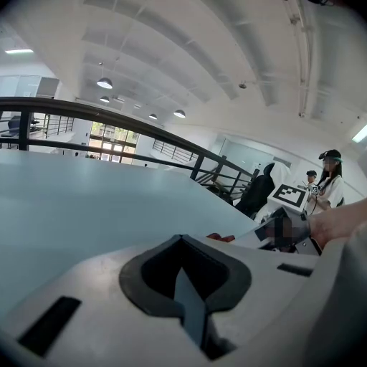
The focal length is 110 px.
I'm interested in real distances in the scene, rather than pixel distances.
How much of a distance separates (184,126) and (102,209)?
6340mm

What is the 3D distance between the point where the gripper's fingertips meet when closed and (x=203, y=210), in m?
0.31

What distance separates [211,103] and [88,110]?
5.53 meters

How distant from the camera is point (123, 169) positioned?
1.613ft

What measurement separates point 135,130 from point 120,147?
6681 millimetres

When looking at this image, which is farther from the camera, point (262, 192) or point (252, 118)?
point (252, 118)

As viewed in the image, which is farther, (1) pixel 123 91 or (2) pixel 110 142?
(2) pixel 110 142

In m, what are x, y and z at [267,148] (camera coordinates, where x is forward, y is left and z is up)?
(4.197, -3.855, 1.577)

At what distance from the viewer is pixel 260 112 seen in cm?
307.8

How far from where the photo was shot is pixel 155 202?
0.34 m

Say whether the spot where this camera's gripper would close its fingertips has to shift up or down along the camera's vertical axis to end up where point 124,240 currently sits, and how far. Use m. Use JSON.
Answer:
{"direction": "down", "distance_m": 0.052}

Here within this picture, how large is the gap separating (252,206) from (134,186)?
3.586ft

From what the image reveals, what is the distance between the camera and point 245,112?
3464 millimetres

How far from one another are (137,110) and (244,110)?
18.724 feet

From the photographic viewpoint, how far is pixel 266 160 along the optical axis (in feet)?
14.64

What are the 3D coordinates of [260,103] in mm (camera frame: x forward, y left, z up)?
(3020, -2921, 2967)

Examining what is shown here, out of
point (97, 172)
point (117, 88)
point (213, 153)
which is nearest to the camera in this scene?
point (97, 172)

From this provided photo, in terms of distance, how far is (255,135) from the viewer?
10.929 ft

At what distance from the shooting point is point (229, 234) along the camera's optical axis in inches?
12.06

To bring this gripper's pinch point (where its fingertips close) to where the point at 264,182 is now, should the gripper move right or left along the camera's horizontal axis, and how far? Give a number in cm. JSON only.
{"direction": "right", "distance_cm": 77.1}

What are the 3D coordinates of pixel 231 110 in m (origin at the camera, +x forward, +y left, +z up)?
(3.810, -2.039, 3.012)

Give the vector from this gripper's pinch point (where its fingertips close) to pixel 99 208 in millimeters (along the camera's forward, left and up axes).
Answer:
(97, 196, -7)

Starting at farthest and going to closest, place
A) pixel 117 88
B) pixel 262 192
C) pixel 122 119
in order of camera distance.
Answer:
pixel 117 88 → pixel 262 192 → pixel 122 119

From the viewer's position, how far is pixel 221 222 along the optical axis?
0.37 m

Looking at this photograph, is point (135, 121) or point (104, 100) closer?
point (135, 121)

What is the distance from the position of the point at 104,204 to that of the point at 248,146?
6.29 meters

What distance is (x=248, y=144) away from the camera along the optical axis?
485.5cm
